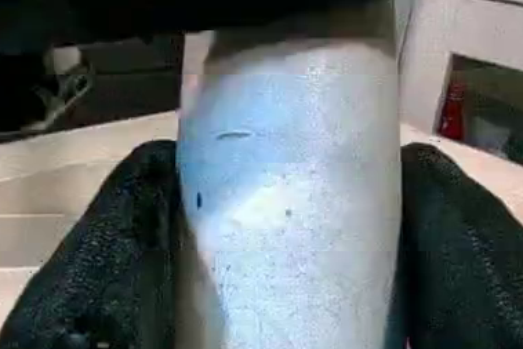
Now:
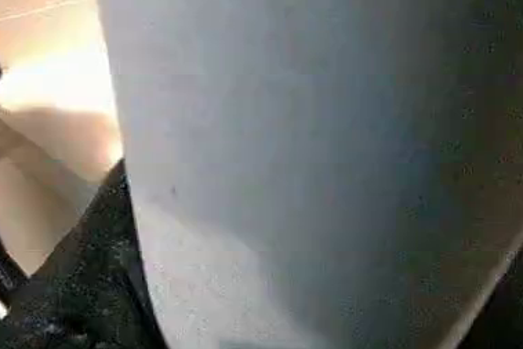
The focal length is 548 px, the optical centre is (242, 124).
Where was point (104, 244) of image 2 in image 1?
on the gripper
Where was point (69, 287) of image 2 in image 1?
on the gripper
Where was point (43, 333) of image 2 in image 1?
on the gripper
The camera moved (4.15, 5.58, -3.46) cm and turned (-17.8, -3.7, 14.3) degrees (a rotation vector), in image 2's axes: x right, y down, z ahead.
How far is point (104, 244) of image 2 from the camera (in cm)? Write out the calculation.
Same point in image 1: it moves with the camera, so can't triangulate
Depth ~ 8.0 cm
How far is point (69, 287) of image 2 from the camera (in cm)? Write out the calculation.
Same point in image 1: it moves with the camera, so can't triangulate
Depth ~ 7.3 cm
